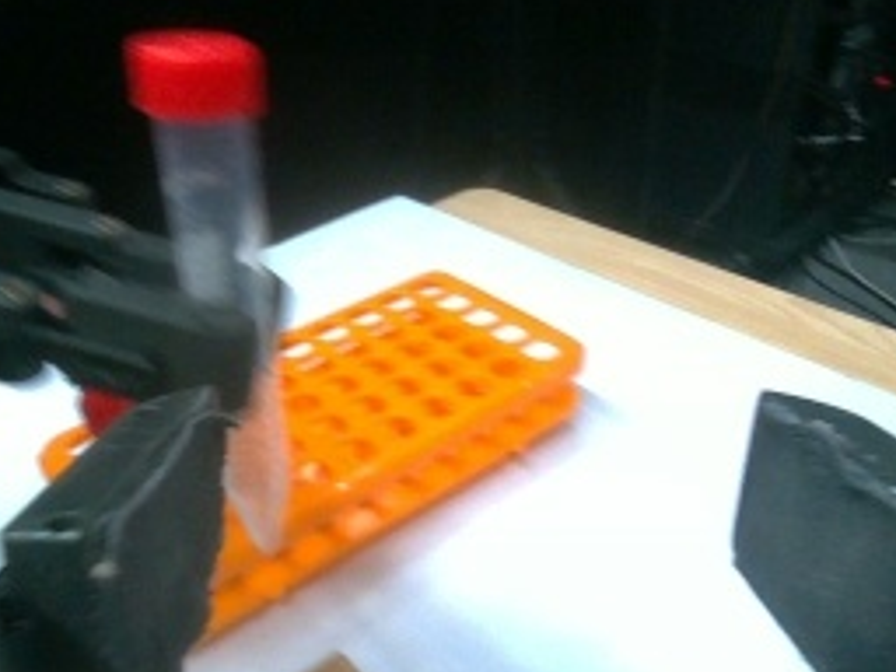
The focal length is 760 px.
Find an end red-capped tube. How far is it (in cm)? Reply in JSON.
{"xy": [197, 75], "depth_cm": 12.6}
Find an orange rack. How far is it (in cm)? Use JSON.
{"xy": [428, 376], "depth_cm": 36.8}
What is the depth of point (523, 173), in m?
1.654
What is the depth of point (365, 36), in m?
1.323
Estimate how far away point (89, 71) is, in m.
0.964
